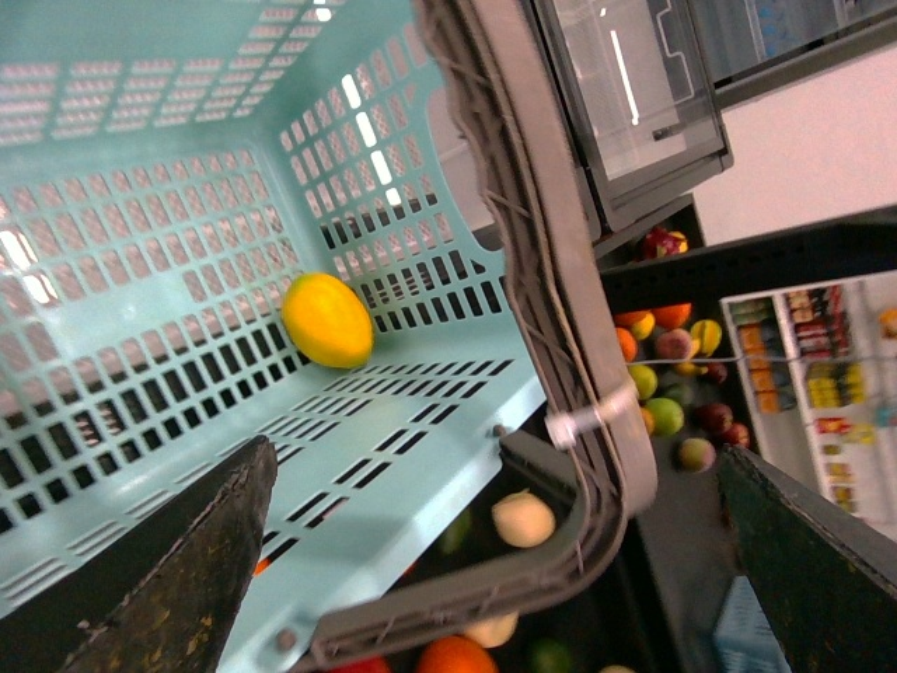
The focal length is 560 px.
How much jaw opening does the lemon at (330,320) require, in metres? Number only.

0.056

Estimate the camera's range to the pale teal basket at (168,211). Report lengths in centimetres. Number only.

36.7

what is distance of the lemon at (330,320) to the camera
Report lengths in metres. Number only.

0.391

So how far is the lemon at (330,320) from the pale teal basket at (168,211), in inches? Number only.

5.0

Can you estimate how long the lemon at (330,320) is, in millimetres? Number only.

80

